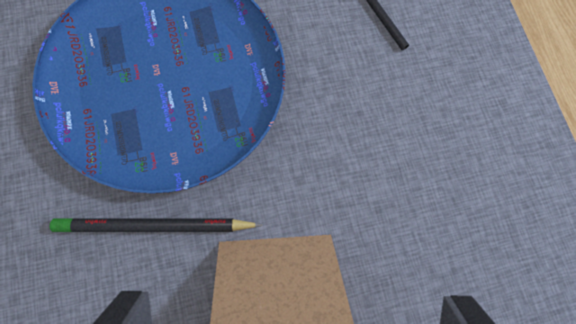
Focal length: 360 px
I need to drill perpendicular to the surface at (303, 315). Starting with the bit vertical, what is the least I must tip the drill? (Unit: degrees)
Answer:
43
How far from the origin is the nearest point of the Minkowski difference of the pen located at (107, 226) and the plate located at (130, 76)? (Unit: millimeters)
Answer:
17
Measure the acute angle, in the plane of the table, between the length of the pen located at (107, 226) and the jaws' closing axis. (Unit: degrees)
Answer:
1
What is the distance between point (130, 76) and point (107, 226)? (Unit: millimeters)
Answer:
110
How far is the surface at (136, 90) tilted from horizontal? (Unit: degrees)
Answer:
0
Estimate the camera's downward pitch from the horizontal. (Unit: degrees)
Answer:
75
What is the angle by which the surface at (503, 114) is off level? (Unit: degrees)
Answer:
0
